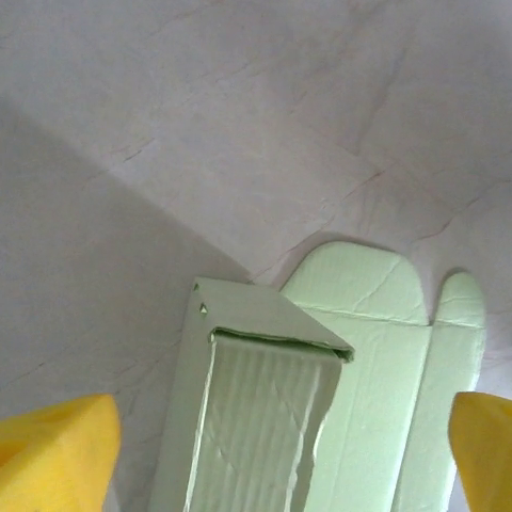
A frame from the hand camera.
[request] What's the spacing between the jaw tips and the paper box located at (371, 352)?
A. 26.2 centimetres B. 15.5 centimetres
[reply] B.
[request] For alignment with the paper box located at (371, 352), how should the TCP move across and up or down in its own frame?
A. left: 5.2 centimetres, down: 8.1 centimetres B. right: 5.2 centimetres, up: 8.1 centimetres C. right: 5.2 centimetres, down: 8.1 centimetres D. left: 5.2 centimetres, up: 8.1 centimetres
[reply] C.
